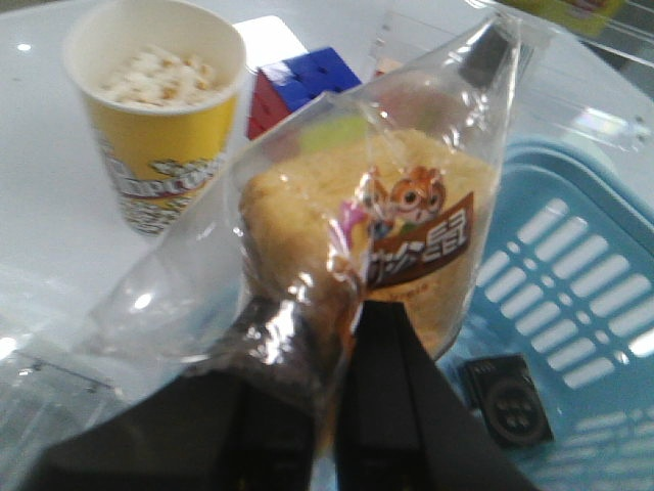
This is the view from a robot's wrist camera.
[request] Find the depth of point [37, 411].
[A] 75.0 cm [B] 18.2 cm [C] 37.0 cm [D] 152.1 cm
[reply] C
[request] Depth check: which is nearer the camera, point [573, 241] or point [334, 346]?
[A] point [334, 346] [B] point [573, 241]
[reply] A
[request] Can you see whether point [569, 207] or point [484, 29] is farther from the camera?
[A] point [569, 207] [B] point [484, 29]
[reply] A
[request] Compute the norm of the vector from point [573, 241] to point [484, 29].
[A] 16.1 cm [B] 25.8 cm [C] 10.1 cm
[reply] B
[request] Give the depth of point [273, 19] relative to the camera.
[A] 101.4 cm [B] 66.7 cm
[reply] B
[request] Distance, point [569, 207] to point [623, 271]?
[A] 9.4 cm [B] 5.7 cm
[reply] B
